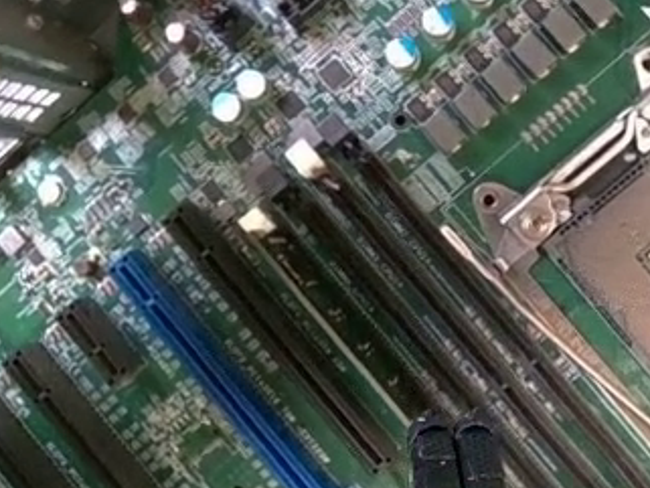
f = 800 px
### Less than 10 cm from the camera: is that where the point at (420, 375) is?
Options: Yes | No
No

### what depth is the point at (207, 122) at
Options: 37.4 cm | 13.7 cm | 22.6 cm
22.6 cm

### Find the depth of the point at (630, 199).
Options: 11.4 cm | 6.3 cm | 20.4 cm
20.4 cm

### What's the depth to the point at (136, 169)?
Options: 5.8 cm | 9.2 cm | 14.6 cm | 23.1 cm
23.1 cm

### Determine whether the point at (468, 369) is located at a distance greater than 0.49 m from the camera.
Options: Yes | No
No

